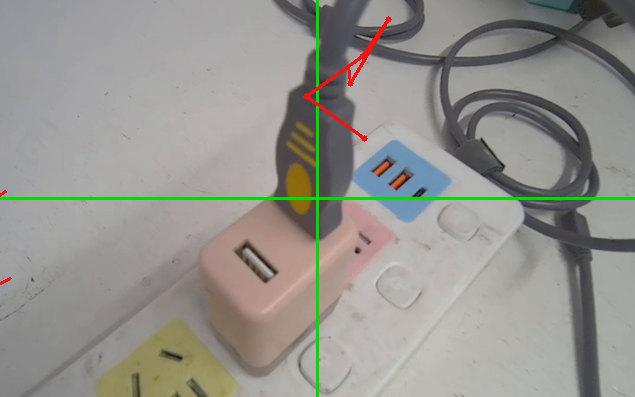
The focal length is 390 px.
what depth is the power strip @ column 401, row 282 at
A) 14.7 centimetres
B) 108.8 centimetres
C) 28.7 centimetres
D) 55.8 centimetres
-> A) 14.7 centimetres
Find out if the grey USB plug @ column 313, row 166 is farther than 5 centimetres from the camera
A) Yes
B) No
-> A) Yes
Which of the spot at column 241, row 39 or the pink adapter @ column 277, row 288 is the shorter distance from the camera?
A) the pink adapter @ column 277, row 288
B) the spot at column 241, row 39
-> A) the pink adapter @ column 277, row 288
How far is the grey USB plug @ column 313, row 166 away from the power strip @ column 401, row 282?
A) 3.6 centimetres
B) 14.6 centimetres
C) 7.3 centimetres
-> C) 7.3 centimetres
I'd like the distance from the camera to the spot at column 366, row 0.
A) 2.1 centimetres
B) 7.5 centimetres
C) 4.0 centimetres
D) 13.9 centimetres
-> B) 7.5 centimetres
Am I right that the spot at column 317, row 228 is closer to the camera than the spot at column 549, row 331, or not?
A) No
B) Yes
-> B) Yes
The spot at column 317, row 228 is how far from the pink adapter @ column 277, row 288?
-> 1.8 centimetres
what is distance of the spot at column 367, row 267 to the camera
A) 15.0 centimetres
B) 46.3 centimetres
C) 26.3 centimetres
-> A) 15.0 centimetres
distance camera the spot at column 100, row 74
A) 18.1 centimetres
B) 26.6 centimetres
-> B) 26.6 centimetres
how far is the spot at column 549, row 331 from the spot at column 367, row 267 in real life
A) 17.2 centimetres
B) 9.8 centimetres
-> B) 9.8 centimetres
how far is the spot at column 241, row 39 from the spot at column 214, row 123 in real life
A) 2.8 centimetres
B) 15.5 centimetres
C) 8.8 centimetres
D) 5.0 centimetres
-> C) 8.8 centimetres
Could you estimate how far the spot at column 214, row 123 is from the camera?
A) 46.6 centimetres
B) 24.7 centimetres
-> B) 24.7 centimetres
